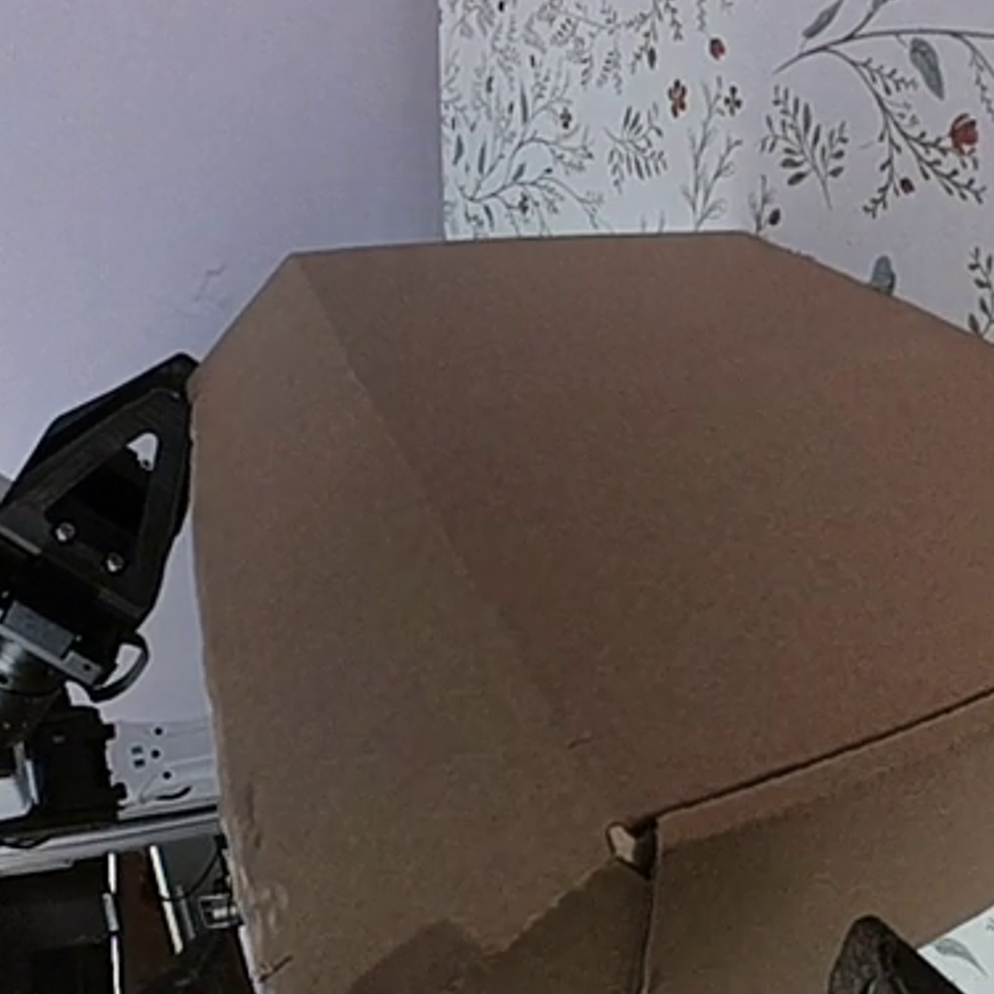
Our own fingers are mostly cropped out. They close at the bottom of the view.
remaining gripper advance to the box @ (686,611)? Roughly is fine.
Around 4 cm forward.
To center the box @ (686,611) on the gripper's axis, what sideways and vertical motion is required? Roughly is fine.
It's 2 cm right and 2 cm up.
